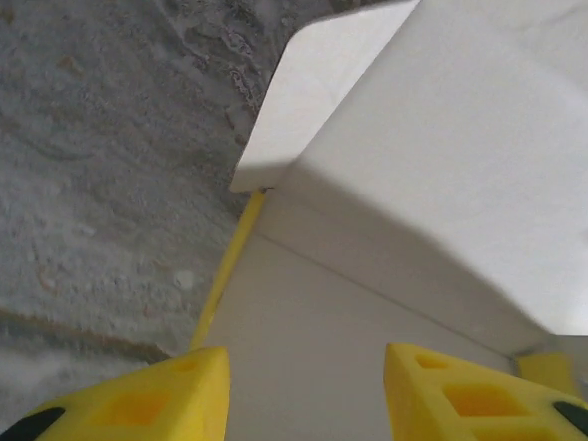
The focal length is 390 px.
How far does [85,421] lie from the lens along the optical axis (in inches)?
2.40

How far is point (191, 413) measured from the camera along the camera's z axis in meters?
0.066

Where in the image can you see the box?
(454, 148)

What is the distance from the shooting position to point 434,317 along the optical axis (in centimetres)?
23.6

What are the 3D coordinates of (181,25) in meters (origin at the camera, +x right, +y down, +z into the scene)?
(-0.065, -0.113, 0.226)

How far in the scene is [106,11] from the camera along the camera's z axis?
21.5 centimetres

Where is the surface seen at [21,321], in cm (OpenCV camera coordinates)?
(-12.5, 4.6, 18.0)

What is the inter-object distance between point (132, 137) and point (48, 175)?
44mm

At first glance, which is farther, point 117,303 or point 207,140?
point 207,140

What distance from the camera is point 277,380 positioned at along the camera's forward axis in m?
0.203

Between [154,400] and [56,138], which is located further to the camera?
[56,138]

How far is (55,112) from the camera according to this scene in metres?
0.199

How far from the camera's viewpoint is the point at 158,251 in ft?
0.665

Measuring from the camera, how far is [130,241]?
0.200 meters

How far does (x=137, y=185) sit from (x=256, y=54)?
10.6cm

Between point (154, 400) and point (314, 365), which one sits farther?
point (314, 365)

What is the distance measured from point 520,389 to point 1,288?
20.8 cm

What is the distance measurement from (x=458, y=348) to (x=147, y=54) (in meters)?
0.250
